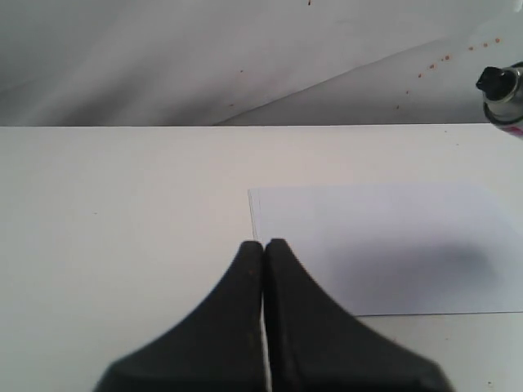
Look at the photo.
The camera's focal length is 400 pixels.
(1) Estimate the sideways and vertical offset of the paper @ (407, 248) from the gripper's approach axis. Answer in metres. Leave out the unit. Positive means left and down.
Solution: -0.165, 0.164
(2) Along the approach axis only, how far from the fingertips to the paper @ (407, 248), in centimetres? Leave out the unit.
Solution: 30.1
